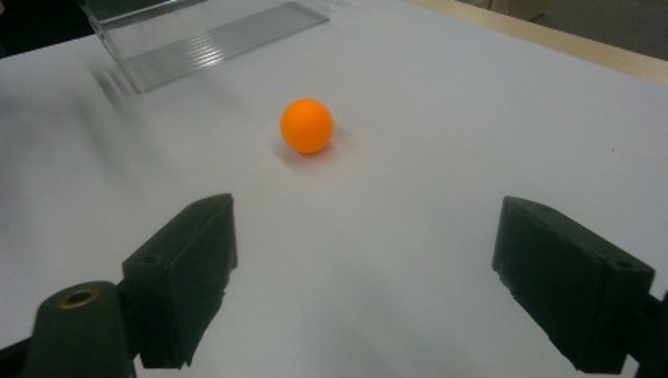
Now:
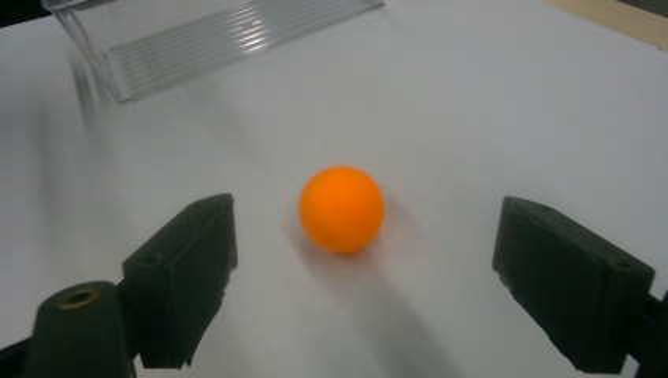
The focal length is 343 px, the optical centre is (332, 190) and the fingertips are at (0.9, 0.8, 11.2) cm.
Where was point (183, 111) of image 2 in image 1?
[189, 94]
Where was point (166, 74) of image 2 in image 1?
[171, 73]
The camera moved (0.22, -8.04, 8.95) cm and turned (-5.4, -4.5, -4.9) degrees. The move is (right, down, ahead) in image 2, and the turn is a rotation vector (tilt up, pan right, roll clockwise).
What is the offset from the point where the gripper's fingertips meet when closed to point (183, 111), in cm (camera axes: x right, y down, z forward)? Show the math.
Same point in image 1: (189, 94)
Lens distortion: small
Corrected for the turn = (189, 94) rotated by (5.4, 4.5, 4.9) degrees = (226, 50)
Shift in y = 50 - 111 = -61 px
Pixels from centre = 50 - 190 = -140 px
Depth = (focal length × move down - pixels from centre × move ahead) / shift = (343 × (-8.04) - (-140) × 8.95) / (-61) = (-2757.72 - (-1253)) / (-61) = -1504.72 / (-61) = 24.7 cm
Right of the camera = (x - centre x) × depth / focal length = (183 - 332) × 24.7 / 343 = -10.7 cm
Down from the camera = (y - centre y) × depth / focal length = (111 - 190) × 24.7 / 343 = -5.7 cm
Offset = (right, down, depth) - fingertips = (-10.7, -5.7, 24.7) - (0.9, 0.8, 11.2) = (-11.6, -6.5, 13.5) cm
Between the fingers? no
